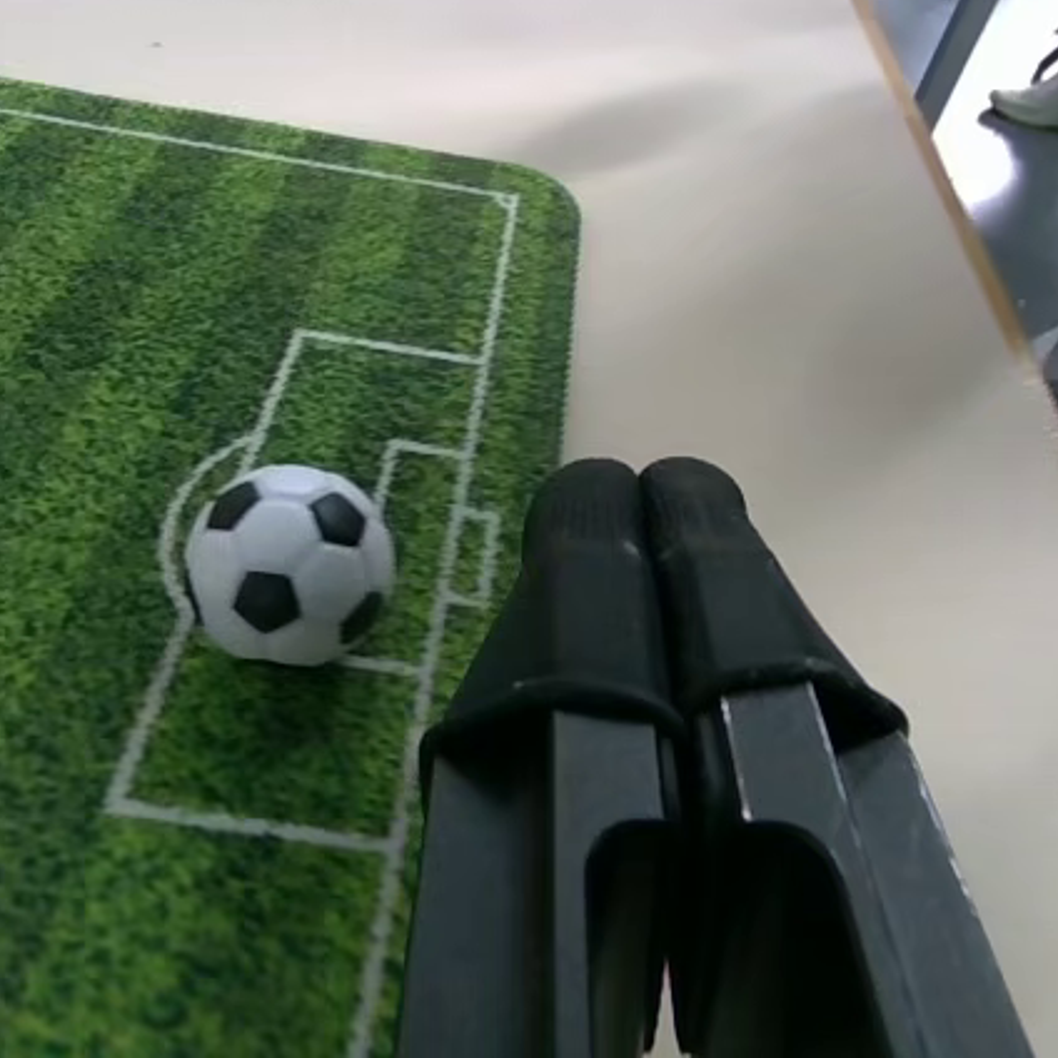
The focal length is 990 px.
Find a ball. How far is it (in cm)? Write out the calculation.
Location: (290, 567)
Opposite edges: (185, 547), (392, 582)
Apparent size = √((392 - 185)² + (582 - 547)²) = 210 px
Actual size ≈ 2.4 cm
Depth = focal length × actual size / apparent size = 990 × 2.4 / 210 = 11.3 cm
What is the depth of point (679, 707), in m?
0.065
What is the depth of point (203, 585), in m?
0.112
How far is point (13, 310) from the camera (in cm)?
15.9
